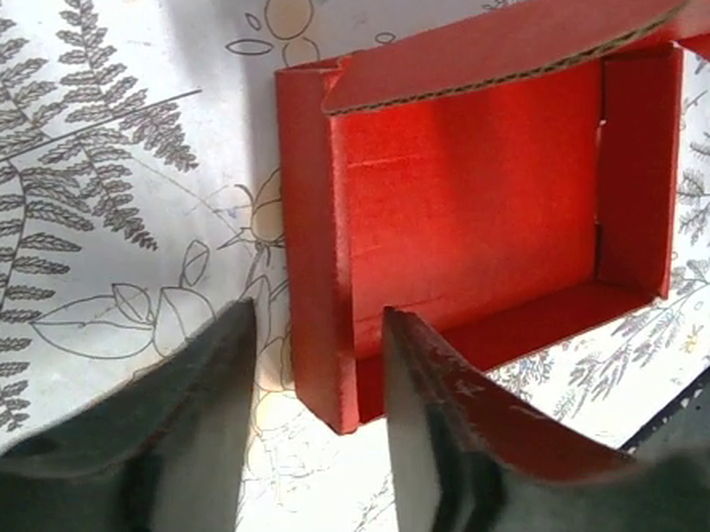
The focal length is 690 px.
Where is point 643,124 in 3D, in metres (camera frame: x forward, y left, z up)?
(0.214, -0.089, 0.044)

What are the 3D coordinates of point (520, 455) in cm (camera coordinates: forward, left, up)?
(7.4, -1.7, -2.0)

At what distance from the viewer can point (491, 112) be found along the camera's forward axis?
0.636 ft

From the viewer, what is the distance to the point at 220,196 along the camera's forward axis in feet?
0.502

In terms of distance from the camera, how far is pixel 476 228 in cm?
20.0

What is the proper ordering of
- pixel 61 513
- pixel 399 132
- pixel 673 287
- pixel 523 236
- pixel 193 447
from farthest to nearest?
1. pixel 673 287
2. pixel 523 236
3. pixel 399 132
4. pixel 193 447
5. pixel 61 513

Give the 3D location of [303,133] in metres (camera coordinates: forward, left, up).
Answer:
(0.147, 0.011, 0.028)

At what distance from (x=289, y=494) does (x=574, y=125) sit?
140 millimetres

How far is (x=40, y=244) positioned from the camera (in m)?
0.131

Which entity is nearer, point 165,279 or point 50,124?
point 50,124

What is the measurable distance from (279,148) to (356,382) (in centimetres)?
6.1

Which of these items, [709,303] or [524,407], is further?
[709,303]

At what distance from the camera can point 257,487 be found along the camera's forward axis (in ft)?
0.582

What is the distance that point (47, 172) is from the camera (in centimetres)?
12.9

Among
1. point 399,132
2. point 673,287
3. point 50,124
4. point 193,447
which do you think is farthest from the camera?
point 673,287

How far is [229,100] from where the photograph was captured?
0.488ft

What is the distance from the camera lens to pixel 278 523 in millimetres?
185

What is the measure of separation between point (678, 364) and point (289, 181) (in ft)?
0.727

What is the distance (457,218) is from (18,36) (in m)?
0.120

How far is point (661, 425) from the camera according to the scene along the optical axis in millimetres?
304

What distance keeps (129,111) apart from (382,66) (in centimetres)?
5.1

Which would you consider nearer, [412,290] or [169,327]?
[169,327]
